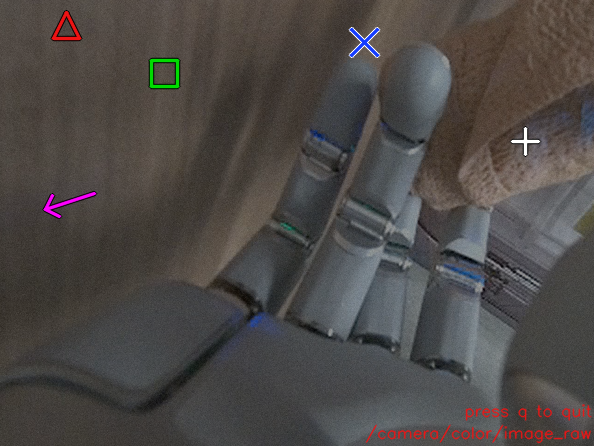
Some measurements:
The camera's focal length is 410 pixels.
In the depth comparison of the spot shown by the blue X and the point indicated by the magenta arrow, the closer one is the point indicated by the magenta arrow.
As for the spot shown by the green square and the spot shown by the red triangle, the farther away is the spot shown by the green square.
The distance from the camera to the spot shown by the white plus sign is 10 cm.
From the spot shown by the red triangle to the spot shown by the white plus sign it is 11 cm.
